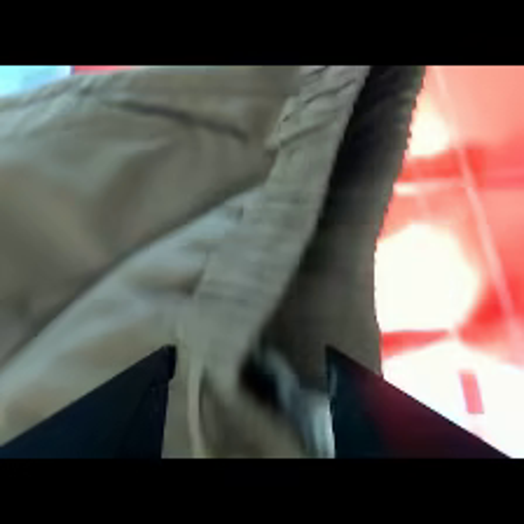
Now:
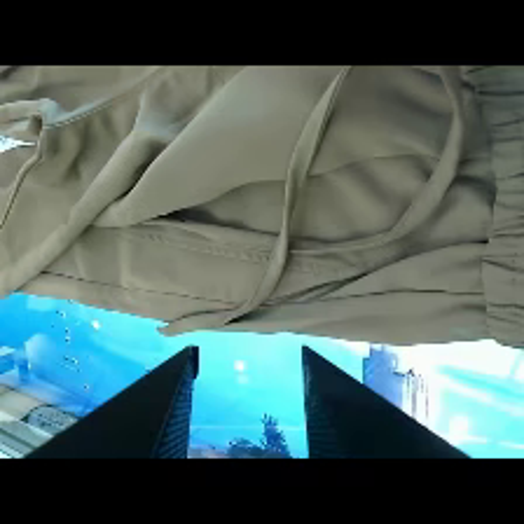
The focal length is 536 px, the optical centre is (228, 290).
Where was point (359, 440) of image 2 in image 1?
on the gripper
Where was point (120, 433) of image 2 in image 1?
on the gripper
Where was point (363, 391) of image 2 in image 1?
on the gripper
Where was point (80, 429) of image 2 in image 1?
on the gripper
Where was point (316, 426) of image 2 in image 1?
on the gripper
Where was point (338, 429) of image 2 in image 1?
on the gripper
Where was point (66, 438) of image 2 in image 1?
on the gripper
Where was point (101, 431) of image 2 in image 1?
on the gripper
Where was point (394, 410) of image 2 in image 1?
on the gripper
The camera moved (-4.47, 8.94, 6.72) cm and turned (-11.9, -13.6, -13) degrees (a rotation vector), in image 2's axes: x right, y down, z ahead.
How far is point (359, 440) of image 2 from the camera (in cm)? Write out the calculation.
Same point in image 1: it moves with the camera, so can't triangulate
Depth ≈ 10.8 cm
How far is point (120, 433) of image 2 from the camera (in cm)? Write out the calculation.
Same point in image 1: it moves with the camera, so can't triangulate
Depth ≈ 10.8 cm
